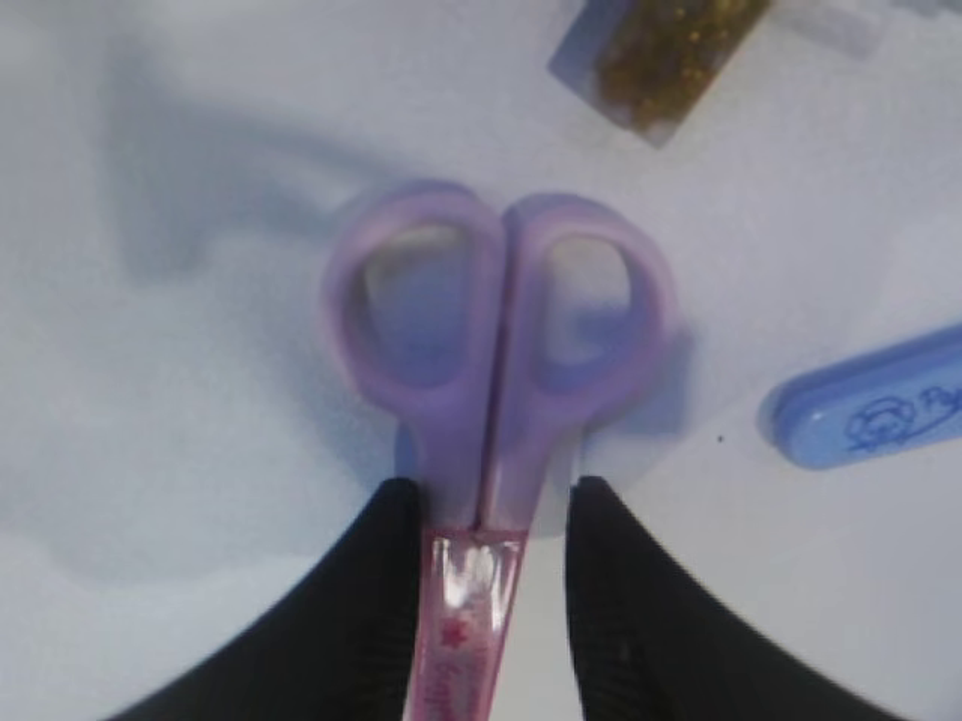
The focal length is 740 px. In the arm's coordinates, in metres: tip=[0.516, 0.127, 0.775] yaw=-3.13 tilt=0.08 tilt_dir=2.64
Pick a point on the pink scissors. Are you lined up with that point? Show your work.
Pink scissors: pixel (489, 406)
Where the gripper would land: (495, 528)
Gap right in the picture ≈ -0.001 m
Gap up in the picture ≈ 0.023 m
Picture right, in the arm's axes = (cos(yaw), sin(yaw)) = (cos(-3.13), sin(-3.13)) = (-1.000, -0.012)
Picture up, in the arm's axes = (-sin(yaw), cos(yaw)) = (0.012, -1.000)
Move = gap right * picture right + gap up * picture up = -0.001 * (-1.000, -0.012) + 0.023 * (0.012, -1.000) = (0.001, -0.023) m
Goal = tip + move = (0.516, 0.127) + (0.001, -0.023) = (0.517, 0.104) m
Length of the move = sqrt(0.001^2 + (-0.023)^2) = 0.023 m
Lined up (within 0.02 m)? 0.023 >= 0.02, so no
